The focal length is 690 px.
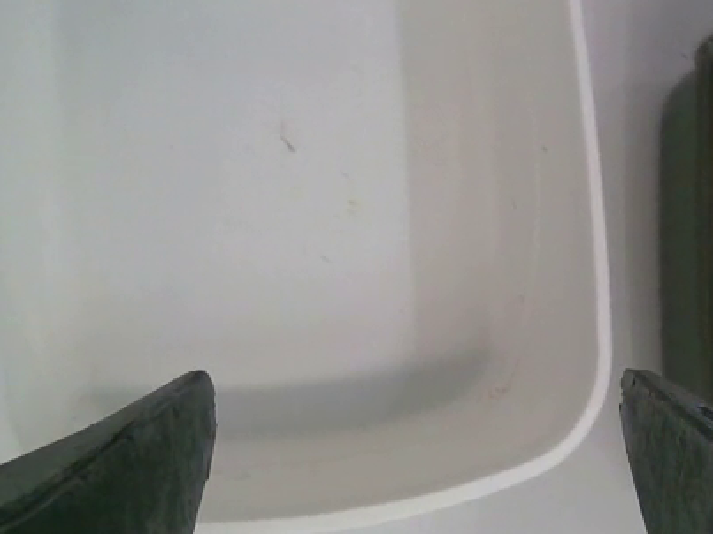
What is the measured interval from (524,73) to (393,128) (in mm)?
80

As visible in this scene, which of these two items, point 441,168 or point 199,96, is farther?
point 441,168

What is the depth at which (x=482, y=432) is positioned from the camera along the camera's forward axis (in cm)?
35.9

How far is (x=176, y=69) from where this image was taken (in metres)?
0.368

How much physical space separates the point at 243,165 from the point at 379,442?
16.3 centimetres

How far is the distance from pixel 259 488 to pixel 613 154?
1.003ft

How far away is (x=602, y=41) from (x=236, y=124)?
0.253m

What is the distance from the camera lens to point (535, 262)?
0.382m

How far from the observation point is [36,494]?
0.086 meters

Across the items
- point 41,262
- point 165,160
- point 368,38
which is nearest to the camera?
point 41,262

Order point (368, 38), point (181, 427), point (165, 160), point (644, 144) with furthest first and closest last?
point (644, 144) > point (368, 38) > point (165, 160) > point (181, 427)

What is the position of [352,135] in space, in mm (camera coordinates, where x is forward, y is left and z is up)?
(391, 1, 73)

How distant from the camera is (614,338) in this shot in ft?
1.396

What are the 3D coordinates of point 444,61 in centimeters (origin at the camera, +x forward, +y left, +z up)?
(41.4, -5.3, 12.3)

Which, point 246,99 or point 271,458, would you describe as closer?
point 271,458

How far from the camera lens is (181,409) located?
13.1 cm

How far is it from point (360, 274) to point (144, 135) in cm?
13.0

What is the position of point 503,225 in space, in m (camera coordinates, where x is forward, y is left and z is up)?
(0.401, -0.087, 0.024)

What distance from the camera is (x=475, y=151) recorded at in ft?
1.348

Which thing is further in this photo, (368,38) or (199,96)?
(368,38)

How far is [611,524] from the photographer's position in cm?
40.6

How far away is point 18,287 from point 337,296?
0.490ft

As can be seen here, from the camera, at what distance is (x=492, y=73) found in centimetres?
41.2
